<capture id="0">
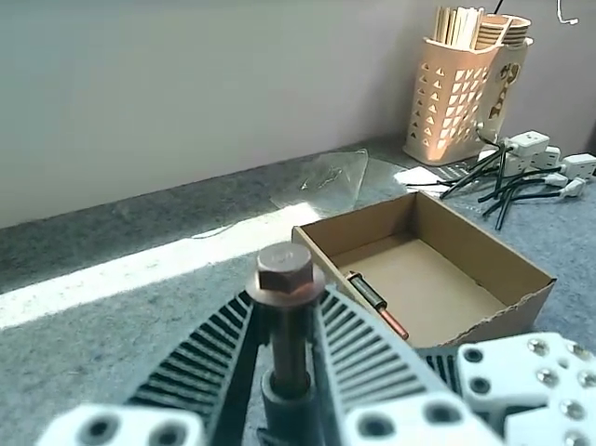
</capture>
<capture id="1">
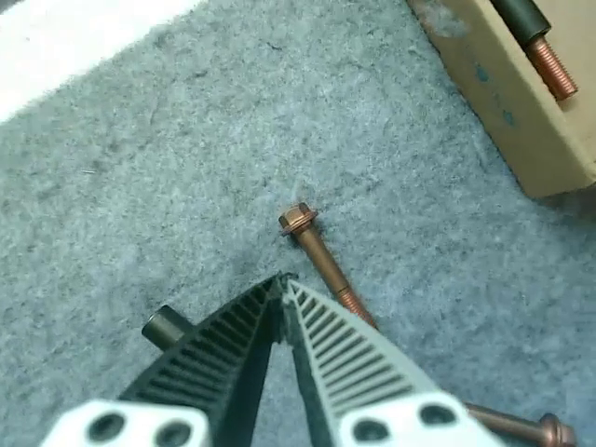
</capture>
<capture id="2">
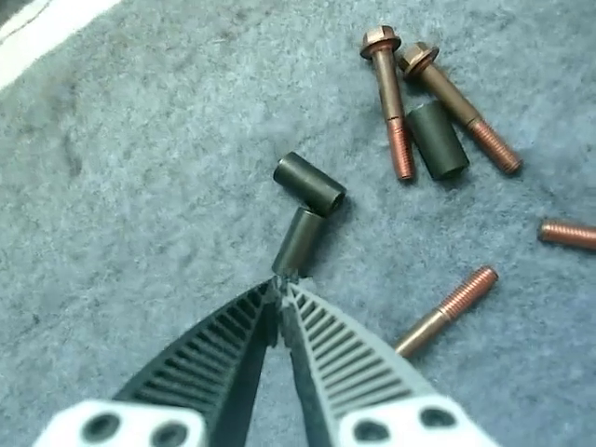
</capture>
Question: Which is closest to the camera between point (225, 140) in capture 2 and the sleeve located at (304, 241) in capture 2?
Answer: the sleeve located at (304, 241) in capture 2

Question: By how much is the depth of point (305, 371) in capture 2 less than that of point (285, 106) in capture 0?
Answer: 44.5 centimetres

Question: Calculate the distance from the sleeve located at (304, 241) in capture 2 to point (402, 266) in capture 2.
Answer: roughly 4.9 centimetres

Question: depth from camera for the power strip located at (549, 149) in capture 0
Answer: roughly 57.8 centimetres

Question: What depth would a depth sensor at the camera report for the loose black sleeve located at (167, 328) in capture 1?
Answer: roughly 19.7 centimetres

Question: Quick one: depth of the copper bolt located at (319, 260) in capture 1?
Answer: roughly 19.8 centimetres

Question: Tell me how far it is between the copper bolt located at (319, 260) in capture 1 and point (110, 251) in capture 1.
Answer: roughly 10.9 centimetres

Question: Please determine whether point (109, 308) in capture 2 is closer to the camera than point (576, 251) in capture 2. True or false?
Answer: false

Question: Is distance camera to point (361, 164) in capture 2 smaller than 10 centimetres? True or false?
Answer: false

